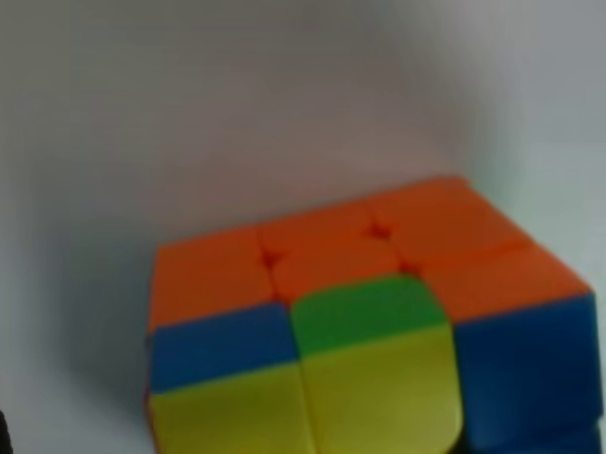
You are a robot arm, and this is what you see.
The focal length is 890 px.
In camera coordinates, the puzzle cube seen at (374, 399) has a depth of 4 inches.
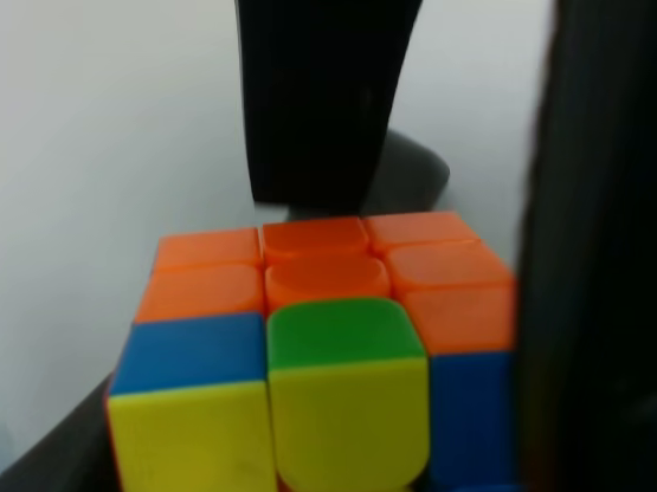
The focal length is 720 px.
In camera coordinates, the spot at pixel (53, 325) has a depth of 14 inches.
